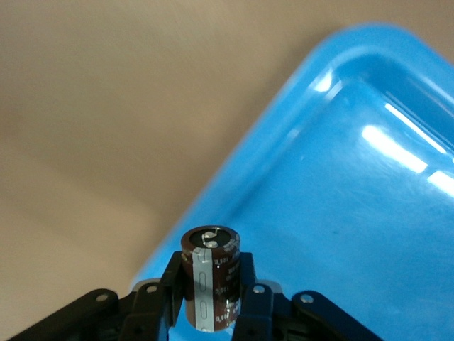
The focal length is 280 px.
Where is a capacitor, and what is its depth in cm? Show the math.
Location: (210, 248)
Endpoints: (188, 278), (239, 278)
Apparent span = 239 - 188 = 51 px
Actual span ≈ 2.5 cm
Depth = focal length * actual span / apparent span = 280 * 2.5 / 51 = 13.7 cm
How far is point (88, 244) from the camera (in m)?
0.24
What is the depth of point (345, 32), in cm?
14.0
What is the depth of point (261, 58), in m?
0.18
